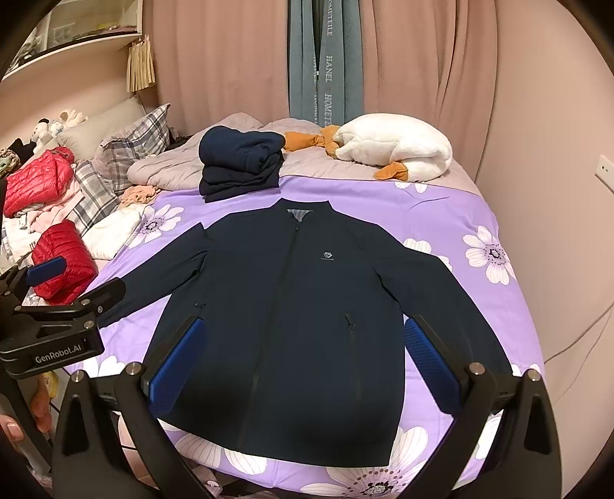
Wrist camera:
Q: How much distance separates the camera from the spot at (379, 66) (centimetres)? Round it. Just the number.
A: 96
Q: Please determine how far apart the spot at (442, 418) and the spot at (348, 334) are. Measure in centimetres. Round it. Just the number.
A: 24
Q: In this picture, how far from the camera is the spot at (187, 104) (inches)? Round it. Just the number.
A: 48
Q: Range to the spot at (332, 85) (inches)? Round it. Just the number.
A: 44
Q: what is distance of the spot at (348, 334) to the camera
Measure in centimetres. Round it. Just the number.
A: 40
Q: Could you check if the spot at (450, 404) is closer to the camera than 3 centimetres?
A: No
